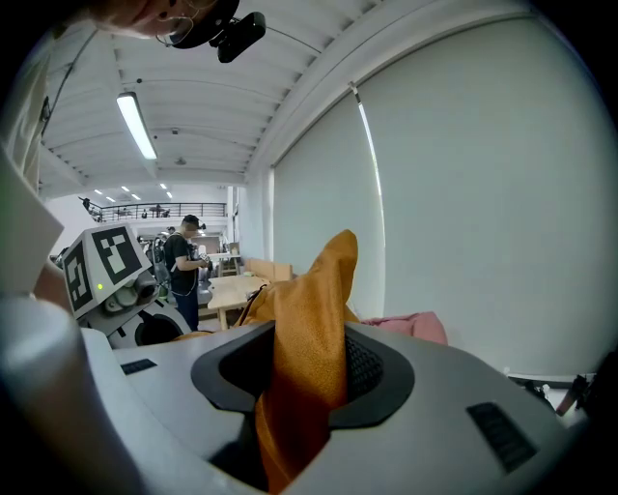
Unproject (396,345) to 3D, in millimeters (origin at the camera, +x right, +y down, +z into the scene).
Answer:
(46, 51, 61)

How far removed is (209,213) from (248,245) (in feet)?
8.97

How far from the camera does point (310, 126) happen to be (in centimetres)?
136.0

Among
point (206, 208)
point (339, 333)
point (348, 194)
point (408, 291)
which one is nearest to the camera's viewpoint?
point (339, 333)

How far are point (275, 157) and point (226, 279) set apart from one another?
1.99m

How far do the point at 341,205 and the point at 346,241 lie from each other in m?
1.12

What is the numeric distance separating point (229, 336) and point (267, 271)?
192.2 centimetres

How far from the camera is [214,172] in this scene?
2447 mm

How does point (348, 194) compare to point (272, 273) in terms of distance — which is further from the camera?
point (272, 273)

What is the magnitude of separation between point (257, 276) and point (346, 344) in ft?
7.28

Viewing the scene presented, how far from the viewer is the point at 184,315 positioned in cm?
110.6

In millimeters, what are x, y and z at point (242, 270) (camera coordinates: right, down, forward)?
(-1456, 500, 3068)

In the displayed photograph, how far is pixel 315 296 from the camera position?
0.312ft

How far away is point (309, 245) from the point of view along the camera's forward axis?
152.6 centimetres

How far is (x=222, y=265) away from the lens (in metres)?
3.15

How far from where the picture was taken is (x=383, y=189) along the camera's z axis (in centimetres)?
84.1

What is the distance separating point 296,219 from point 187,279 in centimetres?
132.2

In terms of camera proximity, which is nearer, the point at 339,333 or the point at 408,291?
the point at 339,333

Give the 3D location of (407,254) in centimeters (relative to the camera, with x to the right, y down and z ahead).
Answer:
(57.2, 4.0, 74.6)

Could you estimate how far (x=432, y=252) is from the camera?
2.087 feet

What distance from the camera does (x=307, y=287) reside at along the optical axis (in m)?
0.10

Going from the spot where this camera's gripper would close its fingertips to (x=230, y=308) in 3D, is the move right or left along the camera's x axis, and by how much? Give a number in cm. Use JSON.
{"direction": "left", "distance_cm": 66.7}

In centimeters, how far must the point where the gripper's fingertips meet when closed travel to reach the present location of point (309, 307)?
2.3

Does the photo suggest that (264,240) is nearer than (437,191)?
No

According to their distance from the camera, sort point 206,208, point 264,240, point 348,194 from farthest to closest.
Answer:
point 206,208 > point 264,240 > point 348,194

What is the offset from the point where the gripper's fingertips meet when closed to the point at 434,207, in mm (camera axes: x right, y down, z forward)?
(664, -264, 506)

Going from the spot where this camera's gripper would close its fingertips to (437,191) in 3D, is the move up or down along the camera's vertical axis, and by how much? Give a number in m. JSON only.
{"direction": "up", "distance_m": 0.343}
